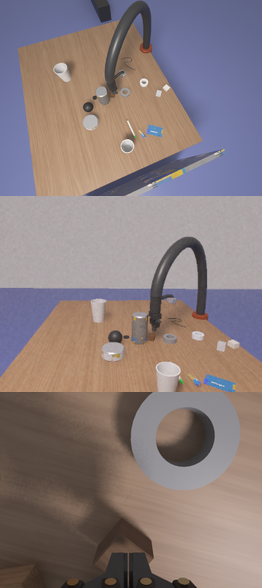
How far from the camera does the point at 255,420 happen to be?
15.4 cm

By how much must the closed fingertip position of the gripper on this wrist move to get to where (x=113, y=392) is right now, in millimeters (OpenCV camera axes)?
(-9, -97, 19)

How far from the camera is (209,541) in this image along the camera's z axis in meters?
0.174

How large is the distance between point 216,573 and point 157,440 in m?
0.103

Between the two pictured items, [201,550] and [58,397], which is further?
[201,550]

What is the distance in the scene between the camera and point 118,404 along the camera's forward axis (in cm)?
15.2

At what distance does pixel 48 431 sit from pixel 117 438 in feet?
0.141

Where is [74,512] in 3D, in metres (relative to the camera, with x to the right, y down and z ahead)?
(-0.037, 0.015, 0.170)

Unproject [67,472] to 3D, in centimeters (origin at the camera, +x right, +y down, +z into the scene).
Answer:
(-4.0, -1.1, 16.3)

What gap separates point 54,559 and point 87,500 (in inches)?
1.96

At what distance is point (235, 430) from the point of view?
13.7 cm

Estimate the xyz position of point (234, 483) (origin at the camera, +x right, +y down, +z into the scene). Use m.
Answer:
(0.067, -0.004, 0.164)

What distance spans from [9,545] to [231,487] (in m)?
0.155

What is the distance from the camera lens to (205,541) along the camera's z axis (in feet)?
0.571

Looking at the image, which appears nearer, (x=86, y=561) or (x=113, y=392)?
(x=113, y=392)

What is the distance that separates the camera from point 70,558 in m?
0.179

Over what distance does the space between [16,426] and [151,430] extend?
0.084m

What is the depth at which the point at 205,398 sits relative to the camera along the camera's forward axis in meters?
0.133

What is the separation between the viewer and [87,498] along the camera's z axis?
6.60 inches

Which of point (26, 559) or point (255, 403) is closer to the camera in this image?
point (255, 403)

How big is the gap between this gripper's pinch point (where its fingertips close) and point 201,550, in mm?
67

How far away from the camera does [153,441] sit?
0.456 ft

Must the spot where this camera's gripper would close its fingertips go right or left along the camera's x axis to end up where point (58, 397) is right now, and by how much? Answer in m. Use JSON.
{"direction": "left", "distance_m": 0.042}

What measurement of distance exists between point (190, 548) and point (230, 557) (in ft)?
0.095
